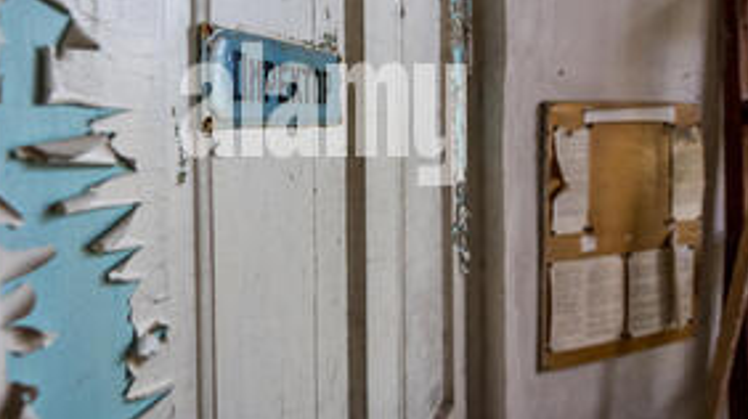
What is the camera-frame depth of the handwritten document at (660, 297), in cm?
107.8
